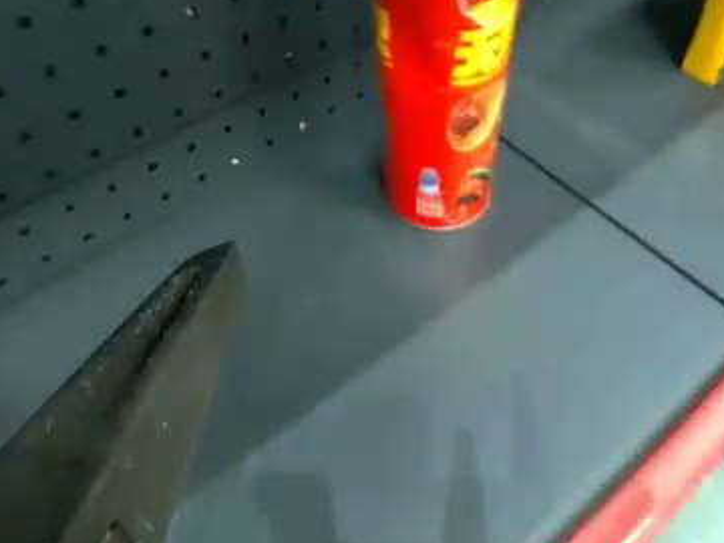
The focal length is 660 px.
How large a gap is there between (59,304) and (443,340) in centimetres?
20.6

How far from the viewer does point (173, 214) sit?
1.336 feet

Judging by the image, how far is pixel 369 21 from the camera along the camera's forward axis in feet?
1.36

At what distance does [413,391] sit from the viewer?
0.34 metres

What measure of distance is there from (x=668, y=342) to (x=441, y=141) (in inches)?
6.58

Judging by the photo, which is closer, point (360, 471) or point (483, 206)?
point (360, 471)

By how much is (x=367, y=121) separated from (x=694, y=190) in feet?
0.73

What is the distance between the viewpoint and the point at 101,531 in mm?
76

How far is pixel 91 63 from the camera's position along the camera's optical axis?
319 mm

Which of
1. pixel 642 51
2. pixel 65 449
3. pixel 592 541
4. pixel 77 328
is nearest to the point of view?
pixel 65 449

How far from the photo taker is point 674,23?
526 mm

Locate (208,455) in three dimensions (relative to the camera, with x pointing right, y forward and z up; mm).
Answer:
(-73, 321, -88)

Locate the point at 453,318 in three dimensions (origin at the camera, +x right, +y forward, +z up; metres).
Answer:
(0.050, 0.362, -0.026)

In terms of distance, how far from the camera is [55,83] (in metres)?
0.31

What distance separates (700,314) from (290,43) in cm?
27.9

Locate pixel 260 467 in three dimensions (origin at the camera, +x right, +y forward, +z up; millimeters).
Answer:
(-48, 316, -93)

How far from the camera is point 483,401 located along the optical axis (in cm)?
33.2

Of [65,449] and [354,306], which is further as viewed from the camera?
[354,306]

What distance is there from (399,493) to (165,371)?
0.774 feet

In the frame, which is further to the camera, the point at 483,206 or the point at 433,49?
the point at 483,206

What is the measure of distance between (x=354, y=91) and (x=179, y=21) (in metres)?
0.14

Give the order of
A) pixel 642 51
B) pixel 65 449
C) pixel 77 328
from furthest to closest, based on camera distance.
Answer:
pixel 642 51
pixel 77 328
pixel 65 449

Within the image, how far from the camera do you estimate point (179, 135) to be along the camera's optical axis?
0.38m
